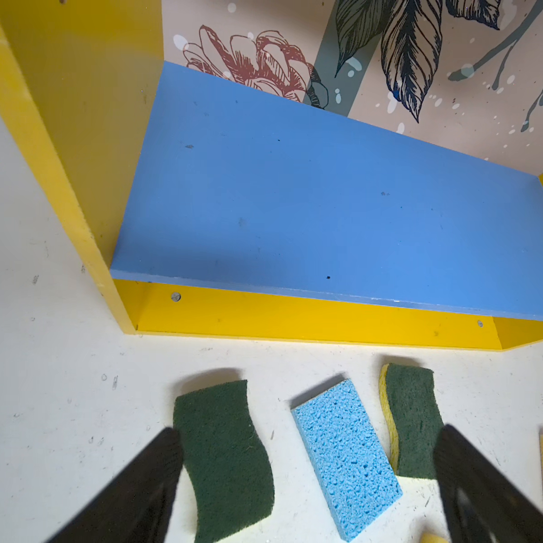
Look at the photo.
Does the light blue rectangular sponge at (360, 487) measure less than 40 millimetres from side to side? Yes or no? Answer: no
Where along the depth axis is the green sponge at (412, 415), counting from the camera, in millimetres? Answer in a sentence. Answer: The distance from the camera to the green sponge at (412, 415) is 348 millimetres.
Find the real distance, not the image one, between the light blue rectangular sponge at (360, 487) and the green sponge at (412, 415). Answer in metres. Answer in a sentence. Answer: Going straight from the light blue rectangular sponge at (360, 487) to the green sponge at (412, 415) covers 0.092 metres.
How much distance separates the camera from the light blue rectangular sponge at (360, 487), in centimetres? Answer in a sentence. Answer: The light blue rectangular sponge at (360, 487) has a depth from the camera of 30.8 centimetres.
